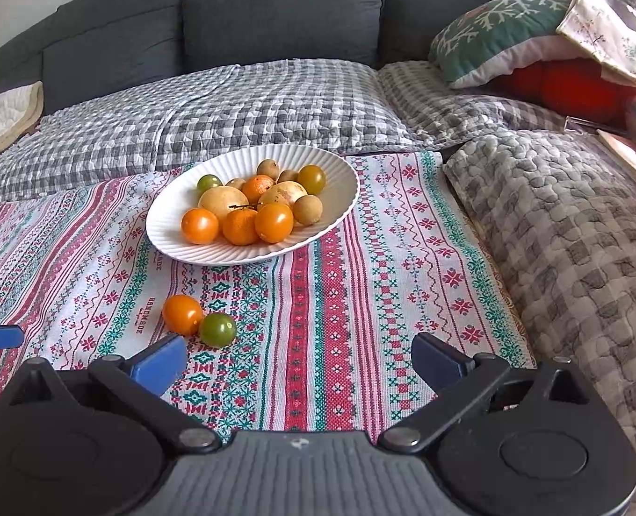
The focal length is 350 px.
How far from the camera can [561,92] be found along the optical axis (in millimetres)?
396

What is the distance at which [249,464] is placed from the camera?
1.86 inches

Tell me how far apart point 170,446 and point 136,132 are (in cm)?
53.7

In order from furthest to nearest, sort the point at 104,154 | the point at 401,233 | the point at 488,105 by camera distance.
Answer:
the point at 104,154 → the point at 488,105 → the point at 401,233

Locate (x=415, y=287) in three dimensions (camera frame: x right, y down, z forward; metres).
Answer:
(0.078, 0.023, 0.269)

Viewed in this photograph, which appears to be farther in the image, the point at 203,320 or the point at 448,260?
the point at 448,260

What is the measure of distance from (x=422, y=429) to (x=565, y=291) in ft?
0.724

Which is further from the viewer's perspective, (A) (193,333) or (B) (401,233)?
(B) (401,233)

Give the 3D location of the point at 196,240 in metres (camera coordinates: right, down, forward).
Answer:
(-0.105, -0.015, 0.290)

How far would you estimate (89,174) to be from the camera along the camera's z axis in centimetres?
45.7

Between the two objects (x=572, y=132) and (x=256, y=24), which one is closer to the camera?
(x=572, y=132)

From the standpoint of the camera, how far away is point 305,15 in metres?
0.724

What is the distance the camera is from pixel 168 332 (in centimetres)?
25.6

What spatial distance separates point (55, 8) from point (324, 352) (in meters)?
1.620

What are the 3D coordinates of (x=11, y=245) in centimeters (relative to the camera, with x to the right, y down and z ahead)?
(-45.4, -1.7, 36.9)

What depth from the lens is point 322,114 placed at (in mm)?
447

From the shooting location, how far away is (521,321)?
0.802 ft

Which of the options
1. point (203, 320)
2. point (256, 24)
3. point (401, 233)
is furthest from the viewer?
point (256, 24)

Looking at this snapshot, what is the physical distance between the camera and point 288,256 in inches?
11.84

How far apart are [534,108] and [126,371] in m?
0.552

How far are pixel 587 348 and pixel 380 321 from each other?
0.152 metres

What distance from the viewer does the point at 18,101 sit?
2.589ft

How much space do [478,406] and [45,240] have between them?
51.3cm
